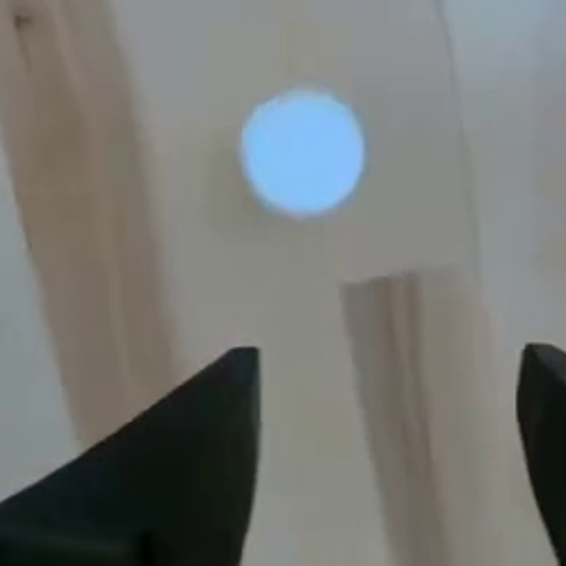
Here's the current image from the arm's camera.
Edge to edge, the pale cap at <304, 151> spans 0.026 metres.
